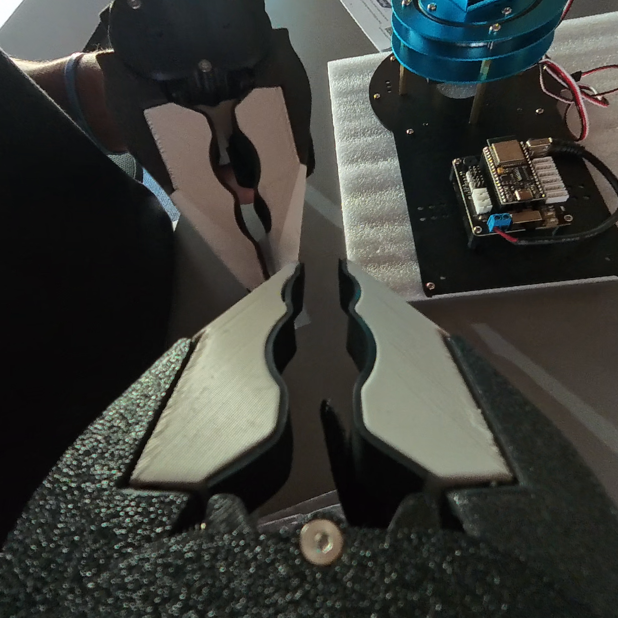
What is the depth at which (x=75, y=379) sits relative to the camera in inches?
8.40

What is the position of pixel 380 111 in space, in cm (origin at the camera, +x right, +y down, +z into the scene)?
(6.5, -17.5, 32.3)

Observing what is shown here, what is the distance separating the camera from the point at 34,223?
205 mm

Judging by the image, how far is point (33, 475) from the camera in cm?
19.0

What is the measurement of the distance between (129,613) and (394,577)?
3.2 cm

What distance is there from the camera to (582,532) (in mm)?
55

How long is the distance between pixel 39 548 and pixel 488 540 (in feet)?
0.216

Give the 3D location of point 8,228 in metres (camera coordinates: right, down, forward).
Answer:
(-0.146, -0.040, 0.190)

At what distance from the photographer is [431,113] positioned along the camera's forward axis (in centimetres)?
31.1

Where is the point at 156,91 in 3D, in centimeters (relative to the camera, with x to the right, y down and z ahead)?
(-6.7, -9.7, 16.8)

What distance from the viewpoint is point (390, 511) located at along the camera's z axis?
7.67 inches

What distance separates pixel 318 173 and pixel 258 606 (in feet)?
1.034

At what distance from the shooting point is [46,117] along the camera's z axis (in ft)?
0.734

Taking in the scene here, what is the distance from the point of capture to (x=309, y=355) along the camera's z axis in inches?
9.94

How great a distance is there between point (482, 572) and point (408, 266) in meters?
0.230

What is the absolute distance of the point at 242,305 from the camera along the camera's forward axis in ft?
0.357
